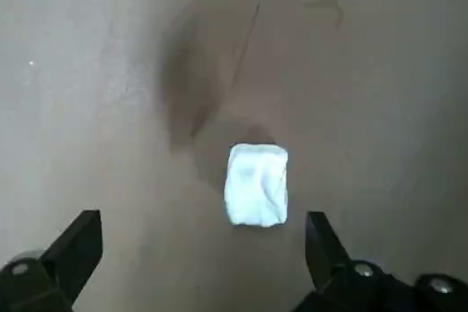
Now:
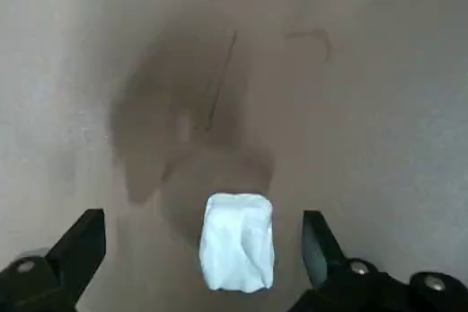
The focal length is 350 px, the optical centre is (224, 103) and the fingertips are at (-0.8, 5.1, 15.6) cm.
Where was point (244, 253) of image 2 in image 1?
[263, 192]
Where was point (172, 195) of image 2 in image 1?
[201, 145]
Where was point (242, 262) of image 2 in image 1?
[262, 200]
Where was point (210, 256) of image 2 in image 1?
[234, 195]
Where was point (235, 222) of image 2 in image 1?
[256, 166]
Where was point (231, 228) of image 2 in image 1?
[252, 172]
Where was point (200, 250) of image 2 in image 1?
[225, 189]
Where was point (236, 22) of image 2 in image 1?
out of view
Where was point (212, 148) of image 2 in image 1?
[237, 102]
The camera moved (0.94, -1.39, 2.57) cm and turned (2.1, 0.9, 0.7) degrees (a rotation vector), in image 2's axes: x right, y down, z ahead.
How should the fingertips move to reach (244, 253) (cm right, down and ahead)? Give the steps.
Same point in image 1: (263, 192)
Lens distortion: small
With the camera's turn undone = (263, 192) rotated by (-2.1, -0.9, -0.7) degrees = (259, 205)
Disparity in y = 205 - 253 = -48 px
Pixels from centre = 205 - 103 = 102 px
Depth = (focal length * move down - pixels from centre * move ahead) / disparity = (350 * (-1.39) - 102 * 2.57) / (-48) = (-486.5 - 262.14) / (-48) = -748.64 / (-48) = 15.6 cm
Right of the camera = (x - centre x) * depth / focal length = (244 - 224) * 15.6 / 350 = 0.9 cm
Down from the camera = (y - centre y) * depth / focal length = (253 - 103) * 15.6 / 350 = 6.7 cm
From the fingertips = (right, down, depth) - fingertips = (0.9, 6.7, 15.6) - (-0.8, 5.1, 15.6) = (1.7, 1.6, 0.0) cm
Is that point where the fingertips would close? maybe
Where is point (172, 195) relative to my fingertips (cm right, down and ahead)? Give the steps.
Same point in image 1: (201, 145)
Lens distortion: small
With the camera's turn undone = (201, 145) rotated by (-2.1, -0.9, -0.7) degrees = (196, 158)
Disparity in y = 158 - 195 = -37 px
Pixels from centre = 158 - 103 = 55 px
Depth = (focal length * move down - pixels from centre * move ahead) / disparity = (350 * (-1.39) - 55 * 2.57) / (-37) = (-486.5 - 141.35) / (-37) = -627.85 / (-37) = 17.0 cm
Right of the camera = (x - centre x) * depth / focal length = (172 - 224) * 17.0 / 350 = -2.5 cm
Down from the camera = (y - centre y) * depth / focal length = (195 - 103) * 17.0 / 350 = 4.5 cm
From the fingertips = (right, down, depth) - fingertips = (-2.5, 4.5, 17.0) - (-0.8, 5.1, 15.6) = (-1.7, -0.6, 1.4) cm
Is that point where the fingertips would close? maybe
